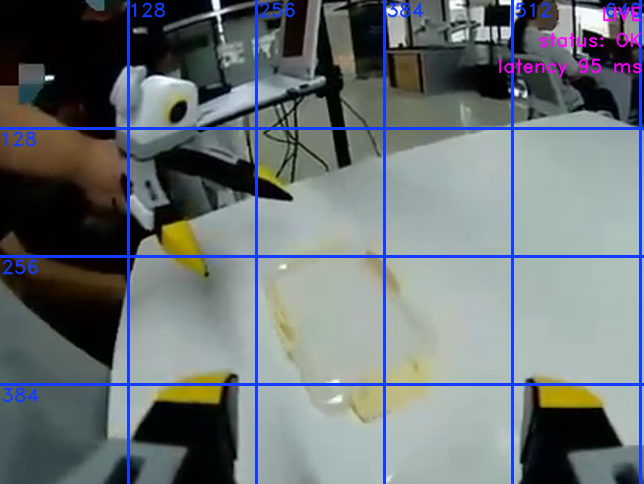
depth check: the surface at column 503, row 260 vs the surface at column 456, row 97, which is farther the surface at column 456, row 97
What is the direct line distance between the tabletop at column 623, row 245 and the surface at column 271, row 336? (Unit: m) around 0.393 m
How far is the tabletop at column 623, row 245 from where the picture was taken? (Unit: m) around 0.254 m
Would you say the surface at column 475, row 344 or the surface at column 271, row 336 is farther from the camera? the surface at column 271, row 336
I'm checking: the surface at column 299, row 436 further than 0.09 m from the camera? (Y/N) Y
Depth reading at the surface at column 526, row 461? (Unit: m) around 0.064 m
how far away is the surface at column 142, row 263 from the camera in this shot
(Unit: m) around 0.440 m
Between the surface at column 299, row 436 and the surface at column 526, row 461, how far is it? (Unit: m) around 0.172 m
